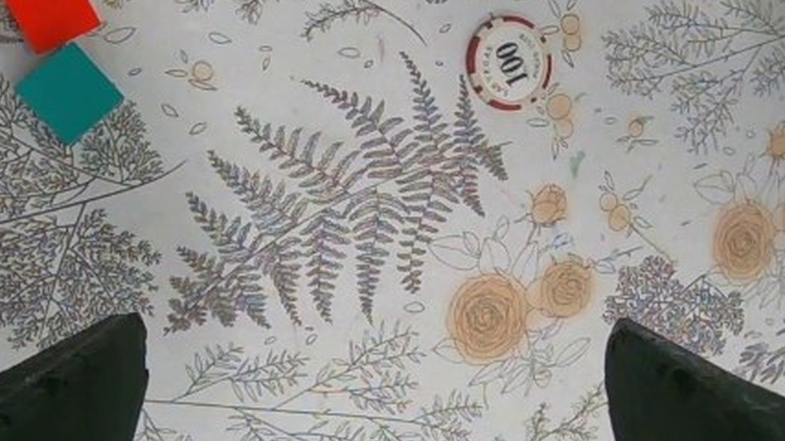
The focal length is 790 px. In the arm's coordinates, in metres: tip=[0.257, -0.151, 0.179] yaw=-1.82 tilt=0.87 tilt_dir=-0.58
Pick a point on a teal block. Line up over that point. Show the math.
Teal block: at (65, 90)
Going straight down, the gripper lands at: (219, 252)
Offset right in the picture ≈ -0.055 m
Offset up in the picture ≈ 0.057 m
Picture right, in the arm's axes = (cos(yaw), sin(yaw)) = (cos(-1.82), sin(-1.82)) = (-0.247, -0.969)
Picture up, in the arm's axes = (-sin(yaw), cos(yaw)) = (0.969, -0.247)
Move = offset right * picture right + offset up * picture up = -0.055 * (-0.247, -0.969) + 0.057 * (0.969, -0.247) = (0.069, 0.039) m
New position = tip + move = (0.257, -0.151) + (0.069, 0.039) = (0.326, -0.112) m
Length of the move = sqrt(0.069^2 + 0.039^2) = 0.079 m
Lined up already (within 0.02 m)? 0.079 >= 0.02, so no
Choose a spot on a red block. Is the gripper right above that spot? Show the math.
Red block: at (48, 4)
Going straight down, the gripper lands at: (219, 252)
Offset right in the picture ≈ -0.059 m
Offset up in the picture ≈ 0.086 m
Picture right, in the arm's axes = (cos(yaw), sin(yaw)) = (cos(-1.82), sin(-1.82)) = (-0.247, -0.969)
Picture up, in the arm's axes = (-sin(yaw), cos(yaw)) = (0.969, -0.247)
Move = offset right * picture right + offset up * picture up = -0.059 * (-0.247, -0.969) + 0.086 * (0.969, -0.247) = (0.098, 0.036) m
New position = tip + move = (0.257, -0.151) + (0.098, 0.036) = (0.355, -0.115) m
Length of the move = sqrt(0.098^2 + 0.036^2) = 0.104 m
Lined up (within 0.02 m)? 0.104 >= 0.02, so no
